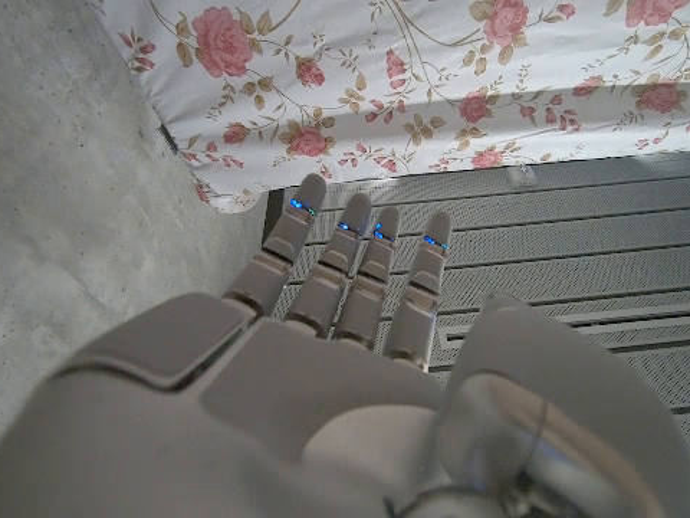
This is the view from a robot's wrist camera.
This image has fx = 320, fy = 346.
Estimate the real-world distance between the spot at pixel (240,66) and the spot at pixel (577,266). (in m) 1.457 metres
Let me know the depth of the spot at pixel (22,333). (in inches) 17.1 inches
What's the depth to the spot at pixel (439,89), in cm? 51.7 centimetres
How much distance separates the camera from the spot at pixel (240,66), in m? 0.496 metres
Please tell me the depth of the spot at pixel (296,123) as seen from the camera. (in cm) 55.8 centimetres
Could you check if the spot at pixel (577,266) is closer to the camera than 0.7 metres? no
